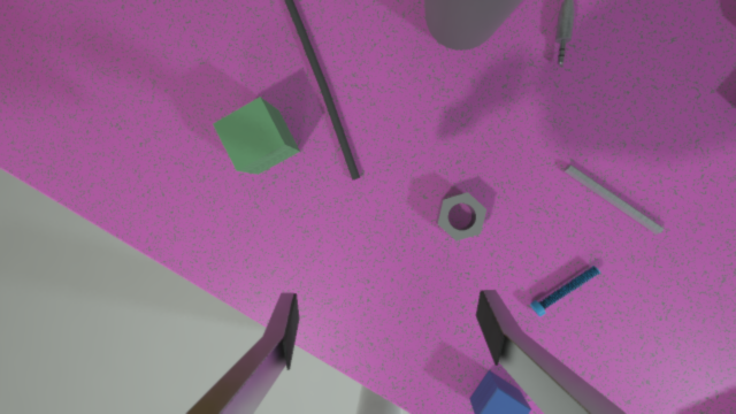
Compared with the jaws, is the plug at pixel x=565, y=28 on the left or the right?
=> right
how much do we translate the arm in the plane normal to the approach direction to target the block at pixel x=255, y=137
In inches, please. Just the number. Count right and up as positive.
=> [-2.7, 1.2]
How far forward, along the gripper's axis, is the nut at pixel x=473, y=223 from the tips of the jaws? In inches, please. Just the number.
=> 3.4
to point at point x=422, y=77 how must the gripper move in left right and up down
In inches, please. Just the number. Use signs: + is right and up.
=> [1.2, 2.3]
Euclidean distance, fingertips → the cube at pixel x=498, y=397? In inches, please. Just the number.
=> 4.9
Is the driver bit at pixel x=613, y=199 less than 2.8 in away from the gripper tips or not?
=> nope
